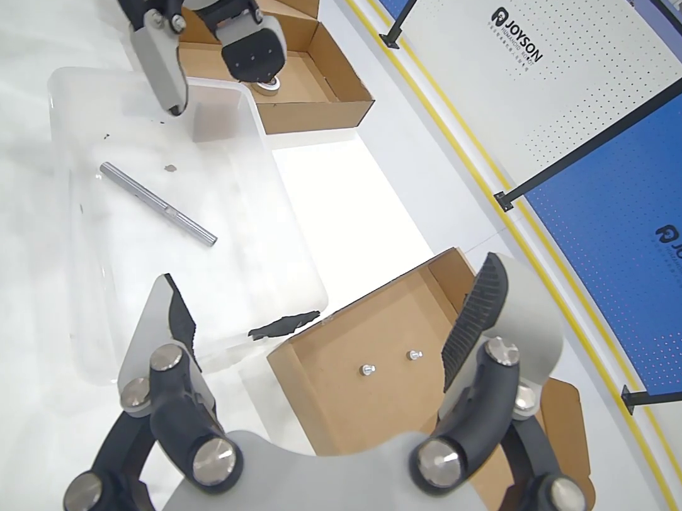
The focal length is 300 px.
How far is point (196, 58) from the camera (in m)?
0.487
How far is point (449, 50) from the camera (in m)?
1.844
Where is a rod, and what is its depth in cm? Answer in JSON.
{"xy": [158, 202], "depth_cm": 34.6}
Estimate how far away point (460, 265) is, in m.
0.462
